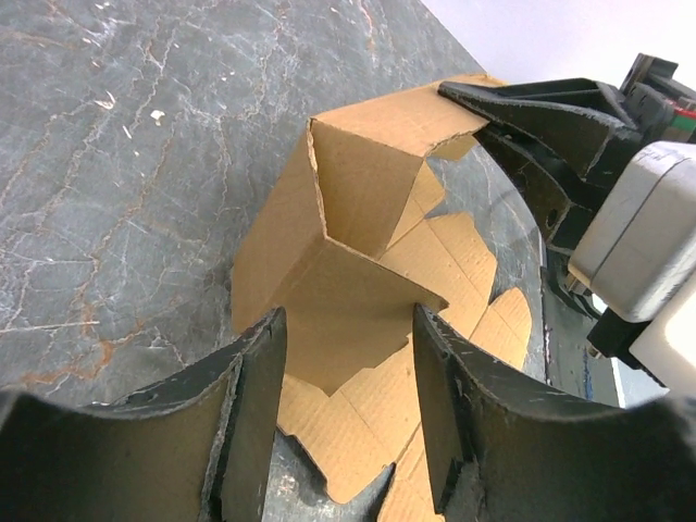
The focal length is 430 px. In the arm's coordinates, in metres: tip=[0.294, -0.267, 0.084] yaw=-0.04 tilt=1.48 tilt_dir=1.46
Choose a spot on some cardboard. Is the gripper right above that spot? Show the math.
Cardboard: pixel (342, 247)
Going straight down, the gripper lands at: (327, 331)
Offset right in the image ≈ -0.017 m, ignoring height (the point only appears right of the landing spot because of the viewpoint)
Offset up in the image ≈ 0.009 m
Image right, in the arm's axes = (cos(yaw), sin(yaw)) = (cos(-0.04), sin(-0.04)) = (0.999, -0.040)
Image up, in the arm's axes = (-sin(yaw), cos(yaw)) = (0.040, 0.999)
Move = offset right × image right + offset up × image up = -0.017 × (0.999, -0.040) + 0.009 × (0.040, 0.999) = (-0.017, 0.010) m
Goal = tip + move = (0.294, -0.267) + (-0.017, 0.010) = (0.277, -0.257) m
Length of the move = √((-0.017)² + 0.010²) = 0.01972 m
Lined up (within 0.02 m)? 0.01972 < 0.02, so yes
